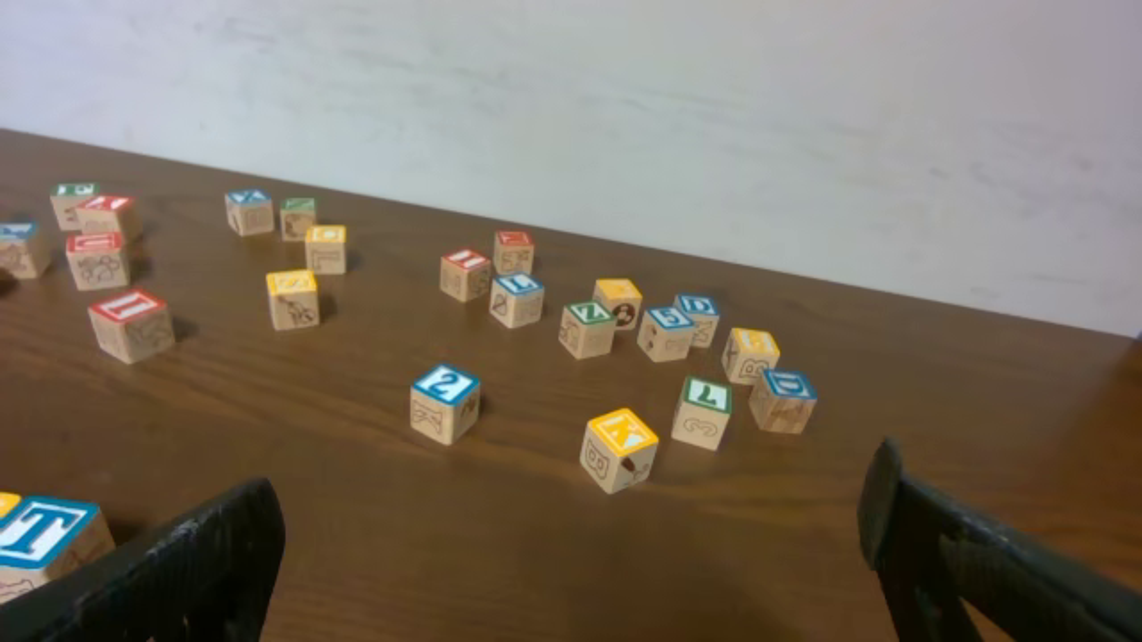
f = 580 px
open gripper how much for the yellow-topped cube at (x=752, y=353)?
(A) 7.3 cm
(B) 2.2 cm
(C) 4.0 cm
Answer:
C
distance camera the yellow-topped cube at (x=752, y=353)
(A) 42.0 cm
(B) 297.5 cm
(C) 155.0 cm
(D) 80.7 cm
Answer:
A
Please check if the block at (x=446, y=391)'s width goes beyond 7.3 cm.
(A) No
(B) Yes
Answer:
A
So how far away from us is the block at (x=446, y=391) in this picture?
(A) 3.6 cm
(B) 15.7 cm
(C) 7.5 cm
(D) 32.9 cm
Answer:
D
